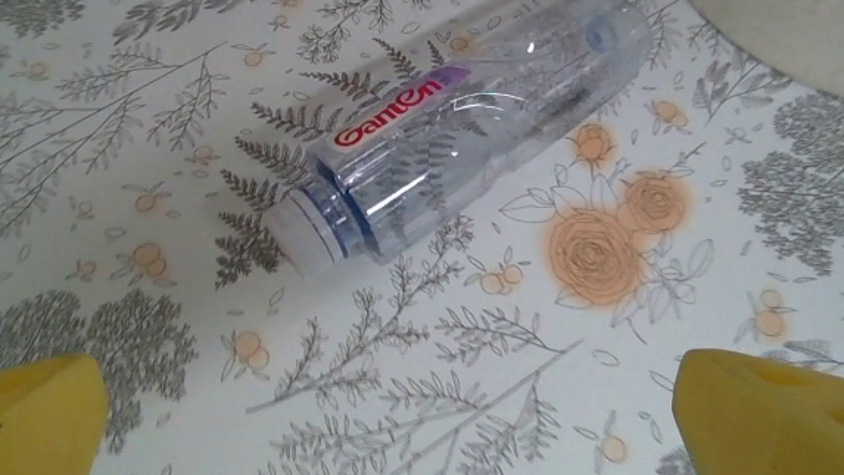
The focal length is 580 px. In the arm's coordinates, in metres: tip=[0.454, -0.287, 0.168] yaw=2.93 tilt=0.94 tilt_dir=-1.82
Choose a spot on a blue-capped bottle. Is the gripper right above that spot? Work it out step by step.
Blue-capped bottle: at (426, 152)
Going straight down, the gripper lands at: (373, 434)
Gap right in the picture ≈ 0.020 m
Gap up in the picture ≈ 0.096 m
Picture right, in the arm's axes = (cos(yaw), sin(yaw)) = (cos(2.93), sin(2.93)) = (-0.978, 0.210)
Picture up, in the arm's axes = (-sin(yaw), cos(yaw)) = (-0.210, -0.978)
Move = gap right × picture right + gap up × picture up = 0.020 × (-0.978, 0.210) + 0.096 × (-0.210, -0.978) = (-0.040, -0.090) m
Target = tip + move = (0.454, -0.287) + (-0.040, -0.090) = (0.414, -0.377) m
Distance to move = √((-0.040)² + (-0.090)²) = 0.098 m
Lined up (within 0.02 m)? 0.098 ≥ 0.02, so no
